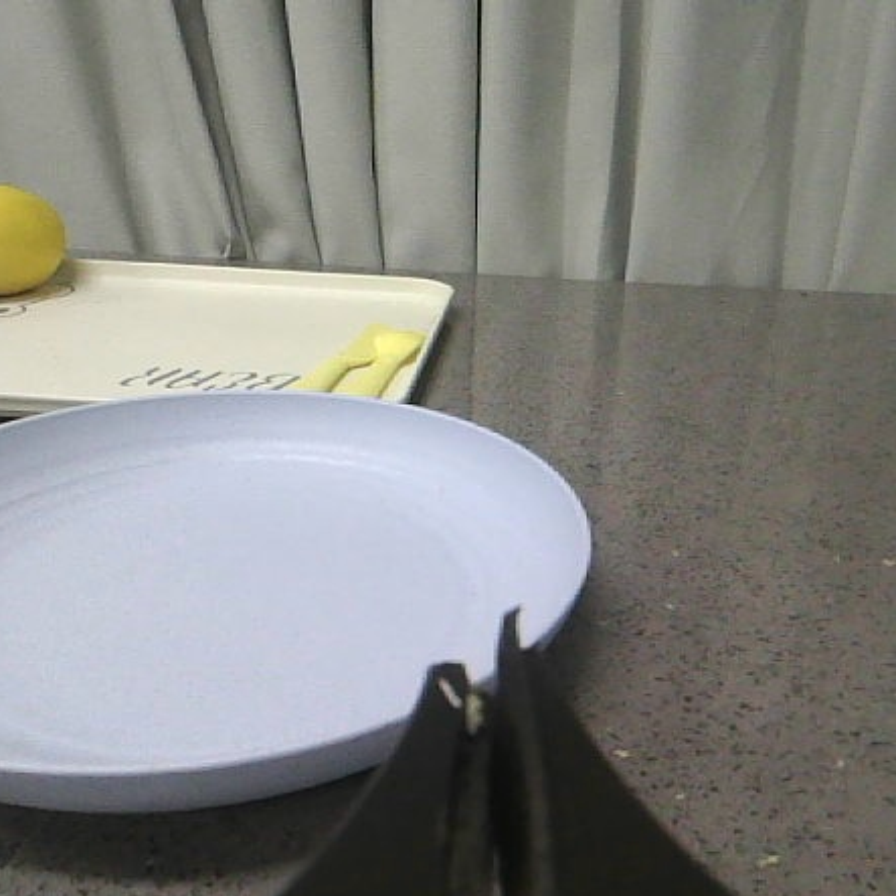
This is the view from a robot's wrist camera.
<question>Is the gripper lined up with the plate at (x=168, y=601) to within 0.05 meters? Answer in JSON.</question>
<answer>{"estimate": false}</answer>
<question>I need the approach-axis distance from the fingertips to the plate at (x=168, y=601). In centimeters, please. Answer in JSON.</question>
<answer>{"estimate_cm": 17.4}</answer>
